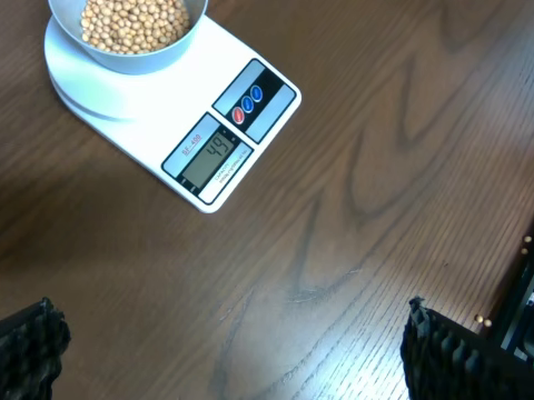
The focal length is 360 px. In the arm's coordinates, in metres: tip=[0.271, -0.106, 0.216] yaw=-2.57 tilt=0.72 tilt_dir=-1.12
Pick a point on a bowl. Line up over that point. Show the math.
Bowl: at (135, 65)
Where the gripper would land: (207, 304)
Gap right in the image ≈ -0.064 m
Gap up in the image ≈ 0.180 m
Image right, in the arm's axes = (cos(yaw), sin(yaw)) = (cos(-2.57), sin(-2.57)) = (-0.841, -0.541)
Image up, in the arm's axes = (-sin(yaw), cos(yaw)) = (0.541, -0.841)
Move = gap right × image right + gap up × image up = -0.064 × (-0.841, -0.541) + 0.180 × (0.541, -0.841) = (0.151, -0.117) m
Target = tip + move = (0.271, -0.106) + (0.151, -0.117) = (0.422, -0.223) m
Distance to move = √(0.151² + (-0.117)²) = 0.191 m
Already lined up (within 0.02 m)? 0.191 ≥ 0.02, so no
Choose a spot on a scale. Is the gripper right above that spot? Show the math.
Scale: at (194, 117)
Where the gripper would land: (207, 304)
Gap right in the image ≈ -0.017 m
Gap up in the image ≈ 0.162 m
Image right, in the arm's axes = (cos(yaw), sin(yaw)) = (cos(-2.57), sin(-2.57)) = (-0.841, -0.541)
Image up, in the arm's axes = (-sin(yaw), cos(yaw)) = (0.541, -0.841)
Move = gap right × image right + gap up × image up = -0.017 × (-0.841, -0.541) + 0.162 × (0.541, -0.841) = (0.102, -0.127) m
Target = tip + move = (0.271, -0.106) + (0.102, -0.127) = (0.373, -0.233) m
Distance to move = √(0.102² + (-0.127)²) = 0.163 m
Lined up (within 0.02 m)? 0.163 ≥ 0.02, so no
